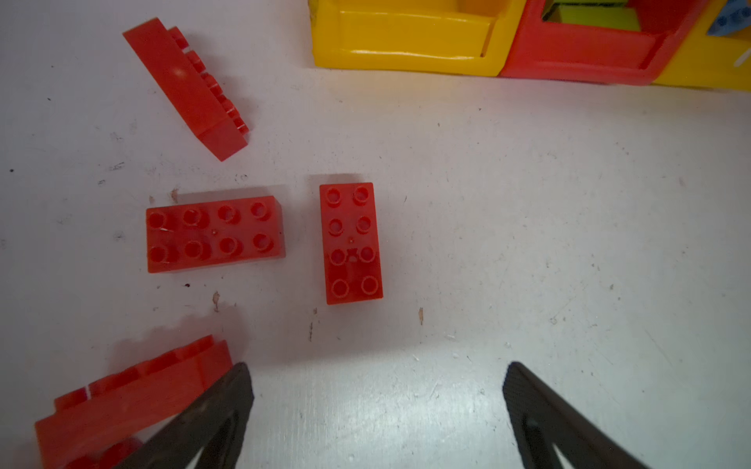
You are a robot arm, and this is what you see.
**Question:** Suppose the image is a map with north at the top. Is the studs-up red brick seen at <196, 235> north of the red lego seen at <176, 67>?
[a] no
[b] yes
**Answer:** [a] no

**Question:** Which vertical edge of the frame is the closest one to the studs-up red brick seen at <196, 235>, left or right?
[a] left
[b] right
**Answer:** [a] left

**Question:** Between the studs-up red brick seen at <196, 235> and the image centre, which has the smaller pixel x-coordinate, the centre or the object?
[a] the object
[b] the centre
**Answer:** [a] the object

